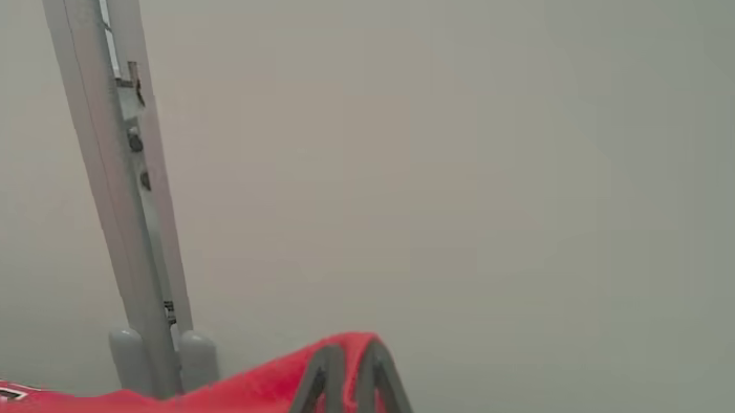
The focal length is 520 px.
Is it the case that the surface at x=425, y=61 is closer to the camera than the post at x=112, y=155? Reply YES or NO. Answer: YES.
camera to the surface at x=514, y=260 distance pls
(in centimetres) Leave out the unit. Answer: 42.9
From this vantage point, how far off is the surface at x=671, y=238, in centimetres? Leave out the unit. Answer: 39.9
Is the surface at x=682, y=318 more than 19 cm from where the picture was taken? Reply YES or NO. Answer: YES.
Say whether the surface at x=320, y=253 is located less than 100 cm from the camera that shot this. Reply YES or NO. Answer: YES.
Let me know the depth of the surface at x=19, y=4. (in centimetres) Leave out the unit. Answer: 40.2
